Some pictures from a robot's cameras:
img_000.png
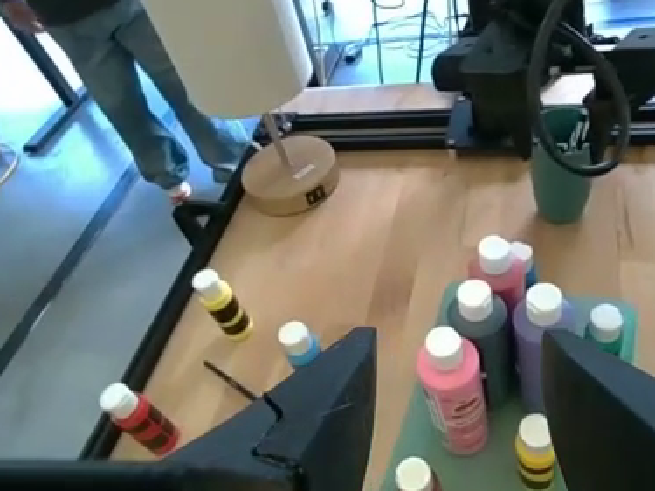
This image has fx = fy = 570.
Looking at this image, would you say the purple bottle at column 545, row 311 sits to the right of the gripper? yes
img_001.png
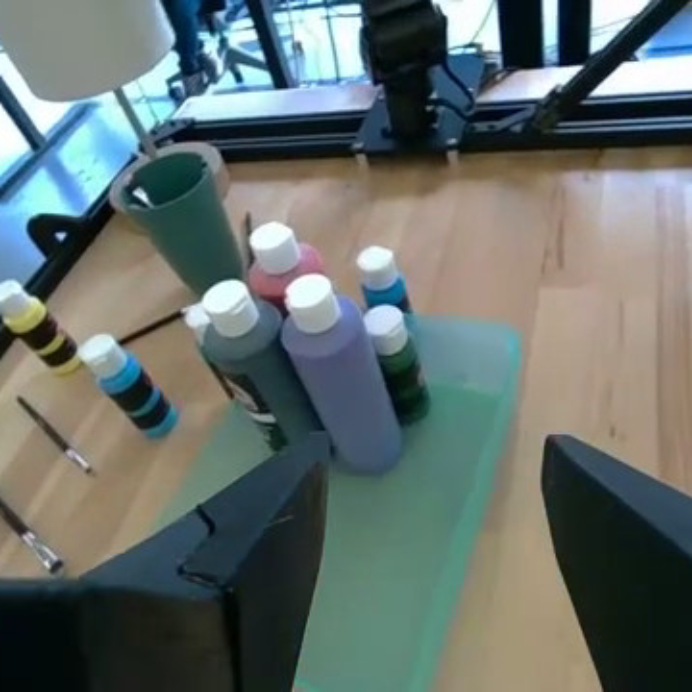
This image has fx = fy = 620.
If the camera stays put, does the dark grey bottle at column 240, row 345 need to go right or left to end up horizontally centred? right
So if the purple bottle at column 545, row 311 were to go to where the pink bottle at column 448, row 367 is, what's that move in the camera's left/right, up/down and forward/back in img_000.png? left: 7 centimetres / down: 4 centimetres / back: 0 centimetres
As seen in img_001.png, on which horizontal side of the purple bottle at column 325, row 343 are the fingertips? right
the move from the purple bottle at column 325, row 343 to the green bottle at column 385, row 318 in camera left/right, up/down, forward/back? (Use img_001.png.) right: 3 centimetres / up: 2 centimetres / forward: 6 centimetres
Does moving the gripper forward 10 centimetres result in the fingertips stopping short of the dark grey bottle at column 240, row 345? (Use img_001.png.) yes
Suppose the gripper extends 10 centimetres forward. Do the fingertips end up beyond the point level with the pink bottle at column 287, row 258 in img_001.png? no
